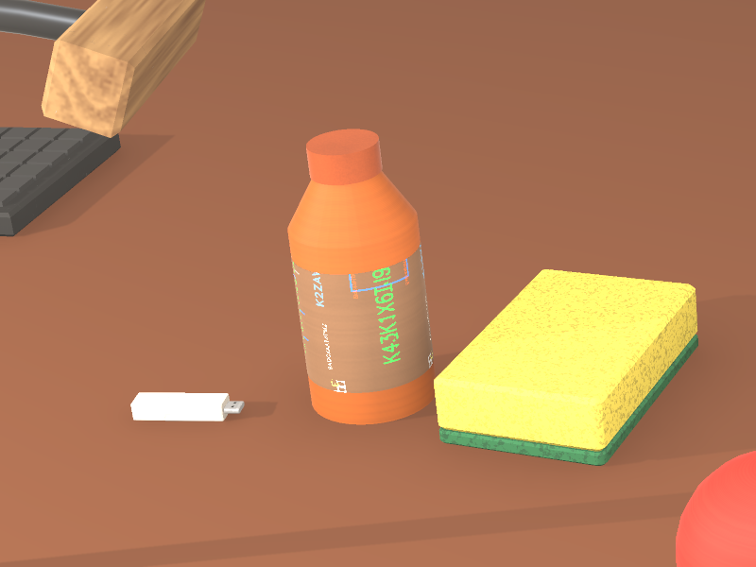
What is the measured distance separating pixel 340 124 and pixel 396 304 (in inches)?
14.98

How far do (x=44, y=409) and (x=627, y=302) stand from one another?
10.22 inches

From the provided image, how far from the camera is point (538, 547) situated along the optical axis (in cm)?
75.9

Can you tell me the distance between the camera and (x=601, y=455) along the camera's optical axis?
31.74 inches

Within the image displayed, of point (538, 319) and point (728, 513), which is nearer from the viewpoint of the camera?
point (728, 513)

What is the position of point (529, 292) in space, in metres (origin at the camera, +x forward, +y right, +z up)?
(0.894, 0.066, -0.004)

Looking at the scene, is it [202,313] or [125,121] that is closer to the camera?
[125,121]

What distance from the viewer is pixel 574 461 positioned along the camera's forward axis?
0.812 m

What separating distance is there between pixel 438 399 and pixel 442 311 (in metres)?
0.130

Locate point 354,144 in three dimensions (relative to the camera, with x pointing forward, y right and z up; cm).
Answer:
(83.6, -0.9, 5.7)

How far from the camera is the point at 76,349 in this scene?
0.964m

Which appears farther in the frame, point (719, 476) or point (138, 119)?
point (138, 119)

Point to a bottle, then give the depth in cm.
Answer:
(360, 285), 83.7 cm

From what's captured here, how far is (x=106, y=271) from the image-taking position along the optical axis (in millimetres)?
1045

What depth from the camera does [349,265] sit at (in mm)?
833

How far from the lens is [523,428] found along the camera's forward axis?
817 mm

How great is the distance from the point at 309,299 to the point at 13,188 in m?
0.328

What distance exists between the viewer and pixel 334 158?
827 mm
